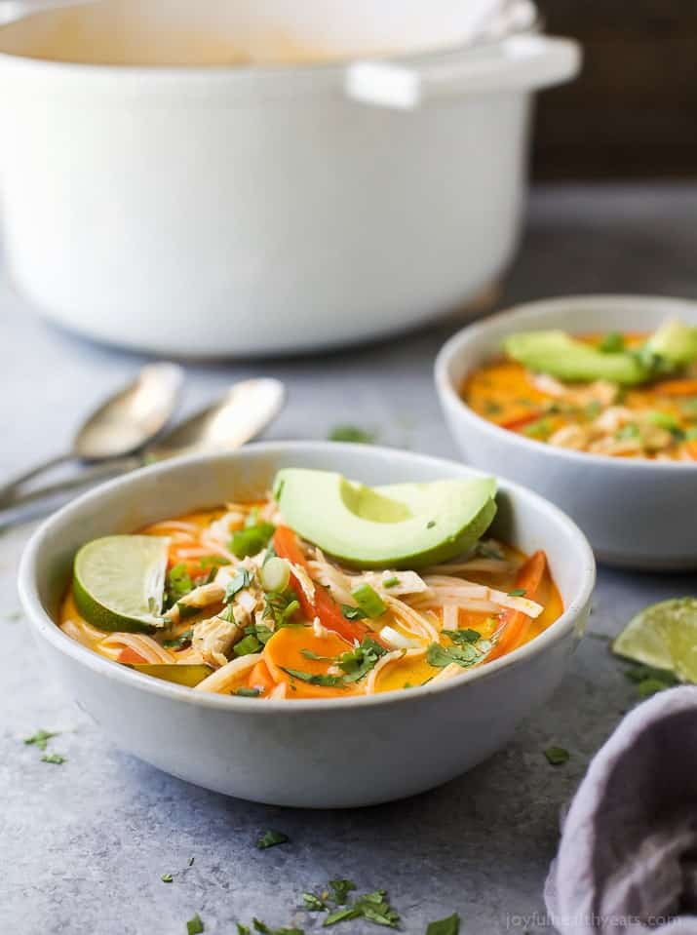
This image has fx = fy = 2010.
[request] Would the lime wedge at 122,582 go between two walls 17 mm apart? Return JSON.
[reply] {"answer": false}
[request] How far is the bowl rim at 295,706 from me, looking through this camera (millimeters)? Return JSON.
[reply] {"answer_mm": 535}
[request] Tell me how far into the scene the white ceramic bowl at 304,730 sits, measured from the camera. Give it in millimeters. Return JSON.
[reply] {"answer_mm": 539}
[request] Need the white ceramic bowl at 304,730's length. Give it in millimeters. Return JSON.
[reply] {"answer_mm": 150}
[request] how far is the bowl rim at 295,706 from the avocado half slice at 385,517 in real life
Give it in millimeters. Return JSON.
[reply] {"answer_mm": 136}
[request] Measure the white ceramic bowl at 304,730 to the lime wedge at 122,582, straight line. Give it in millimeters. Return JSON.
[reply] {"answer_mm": 115}
